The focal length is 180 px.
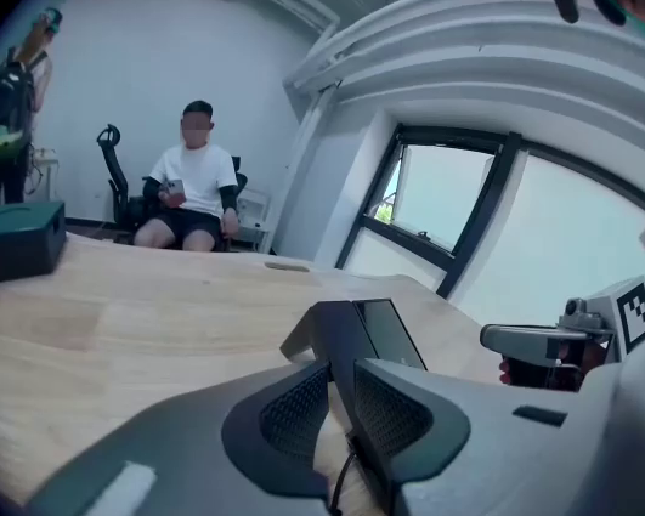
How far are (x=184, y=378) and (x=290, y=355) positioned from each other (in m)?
0.113

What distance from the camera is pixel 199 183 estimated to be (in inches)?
39.96

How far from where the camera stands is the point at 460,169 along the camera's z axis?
103.5cm

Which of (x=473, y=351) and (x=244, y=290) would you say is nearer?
(x=244, y=290)

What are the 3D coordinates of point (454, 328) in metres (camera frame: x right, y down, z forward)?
(0.401, 0.212, 0.451)

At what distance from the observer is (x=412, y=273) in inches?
46.13

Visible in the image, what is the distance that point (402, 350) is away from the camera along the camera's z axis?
6.47 inches

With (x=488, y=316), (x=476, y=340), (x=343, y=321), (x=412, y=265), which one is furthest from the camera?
(x=412, y=265)

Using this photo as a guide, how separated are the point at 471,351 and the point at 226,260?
24.81 inches

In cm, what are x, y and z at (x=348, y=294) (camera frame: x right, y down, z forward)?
(6.0, 8.7, 42.6)

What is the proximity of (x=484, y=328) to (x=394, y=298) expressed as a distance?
387mm

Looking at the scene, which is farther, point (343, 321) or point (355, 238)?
point (355, 238)

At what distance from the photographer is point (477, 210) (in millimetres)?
817

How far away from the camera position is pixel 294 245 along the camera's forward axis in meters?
1.912

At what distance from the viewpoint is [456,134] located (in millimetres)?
943

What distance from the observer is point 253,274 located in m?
0.354

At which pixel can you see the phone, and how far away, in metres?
(363, 328), 0.162 metres

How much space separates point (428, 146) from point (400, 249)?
2.716 feet
